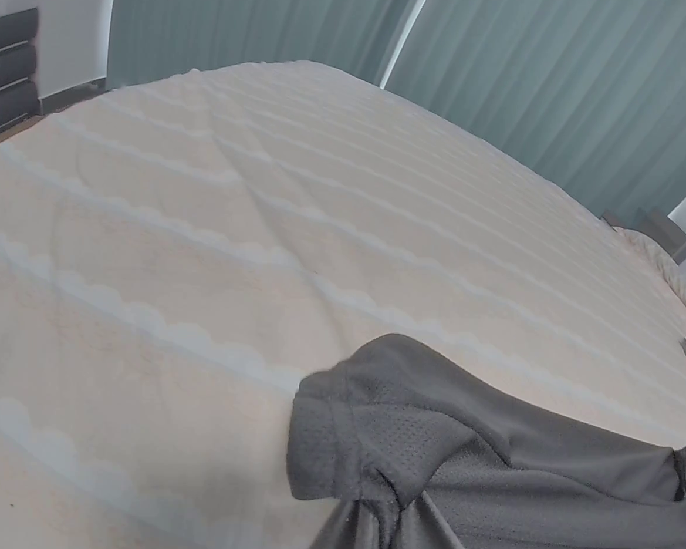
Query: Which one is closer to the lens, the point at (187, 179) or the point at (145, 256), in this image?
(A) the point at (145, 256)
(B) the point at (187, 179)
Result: A
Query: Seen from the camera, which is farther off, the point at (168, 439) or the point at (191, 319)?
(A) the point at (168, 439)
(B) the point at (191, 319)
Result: B
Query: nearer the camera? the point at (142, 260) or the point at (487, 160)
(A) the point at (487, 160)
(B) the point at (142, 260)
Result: B
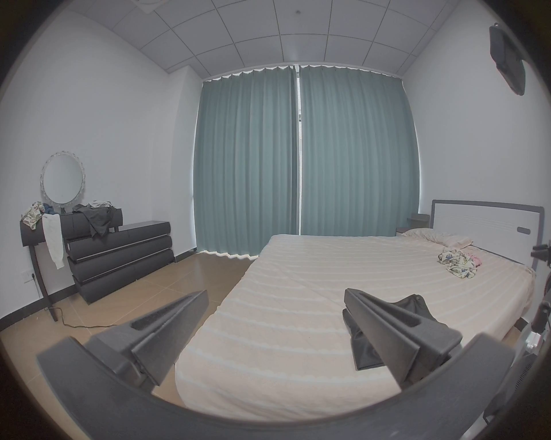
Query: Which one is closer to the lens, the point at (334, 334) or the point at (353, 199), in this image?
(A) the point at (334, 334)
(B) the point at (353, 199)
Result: A
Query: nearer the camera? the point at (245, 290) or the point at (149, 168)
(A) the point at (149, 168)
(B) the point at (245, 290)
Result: B
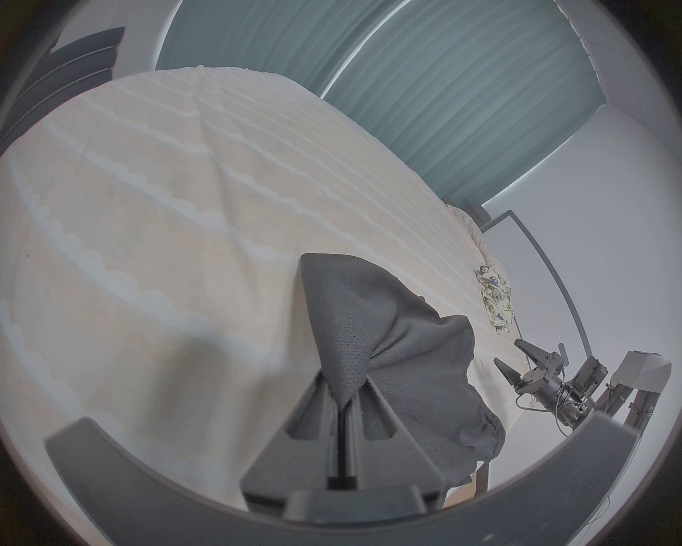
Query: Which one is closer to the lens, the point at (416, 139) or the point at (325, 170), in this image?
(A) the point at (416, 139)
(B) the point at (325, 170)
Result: B
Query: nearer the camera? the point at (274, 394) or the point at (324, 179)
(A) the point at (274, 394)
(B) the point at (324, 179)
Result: A
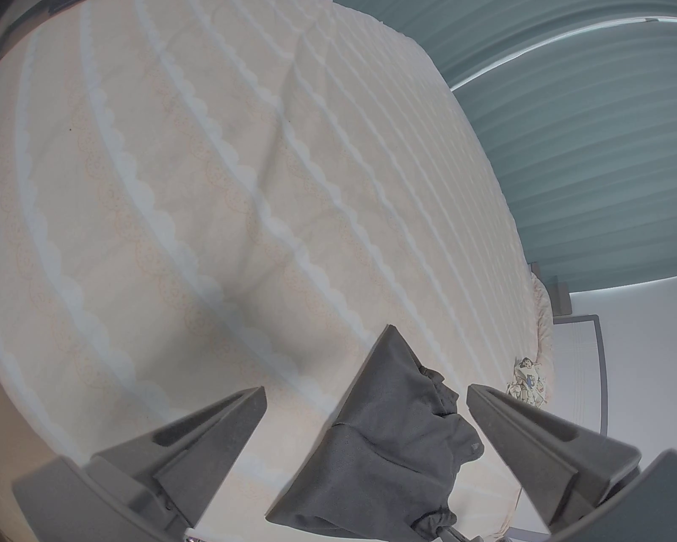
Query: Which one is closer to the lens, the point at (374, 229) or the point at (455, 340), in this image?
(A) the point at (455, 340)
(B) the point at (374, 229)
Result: B
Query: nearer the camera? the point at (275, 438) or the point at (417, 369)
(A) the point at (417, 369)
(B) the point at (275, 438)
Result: B
